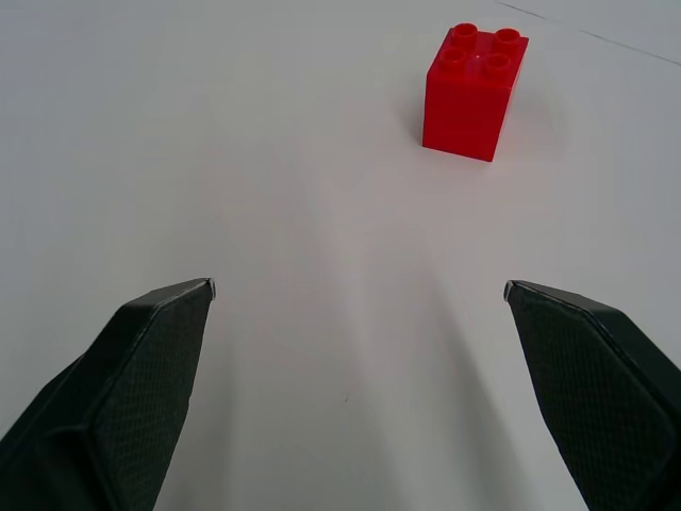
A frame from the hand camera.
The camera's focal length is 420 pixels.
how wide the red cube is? 3.2 cm
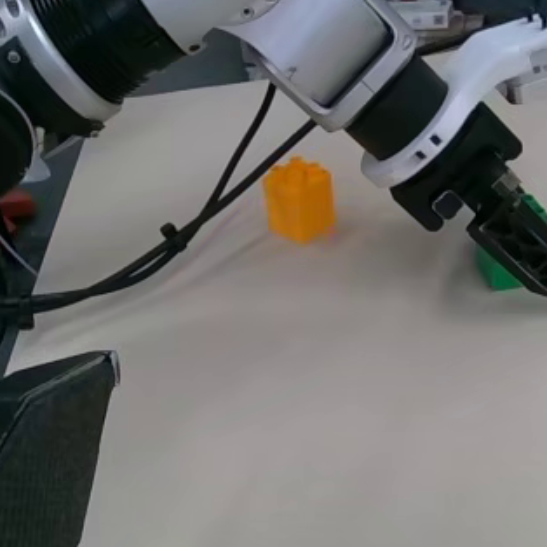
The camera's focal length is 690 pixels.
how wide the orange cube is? 4.1 cm
